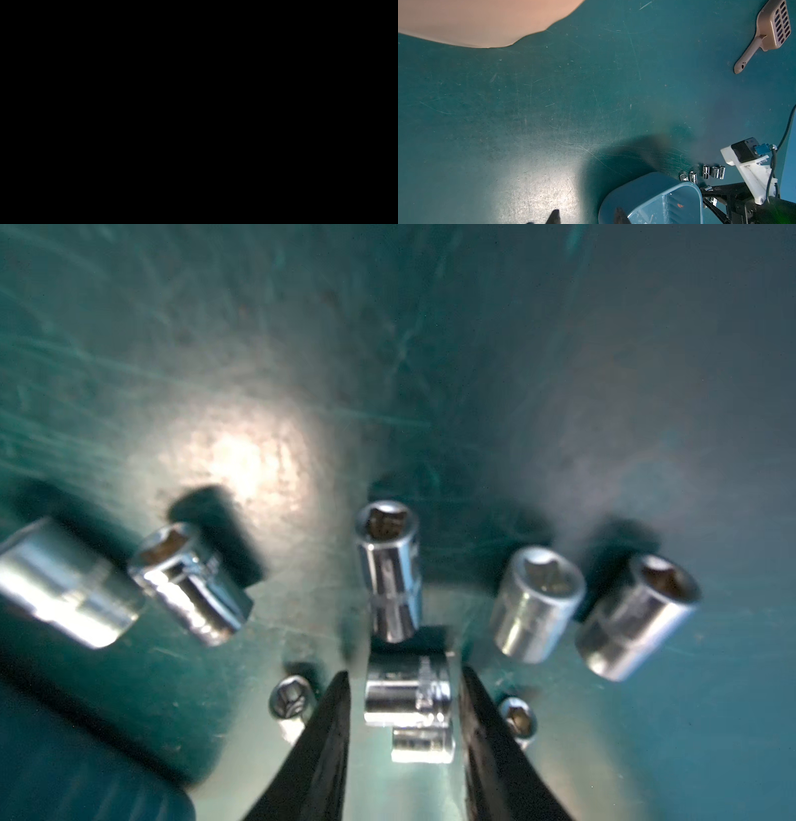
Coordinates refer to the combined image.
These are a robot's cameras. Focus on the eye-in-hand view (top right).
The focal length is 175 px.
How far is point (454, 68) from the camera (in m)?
0.178
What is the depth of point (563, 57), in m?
0.219
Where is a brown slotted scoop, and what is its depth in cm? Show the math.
Pixel: (773, 24)
Endpoints: (755, 30), (783, 43)
Size in pixels = sqrt((783 - 755)**2 + (43 - 30)**2) = 31 px
Physical size ~ 6.4 cm
Distance = focal length * physical size / size in pixels = 175 * 6.4 / 31 = 36.1 cm
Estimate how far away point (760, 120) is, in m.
0.427
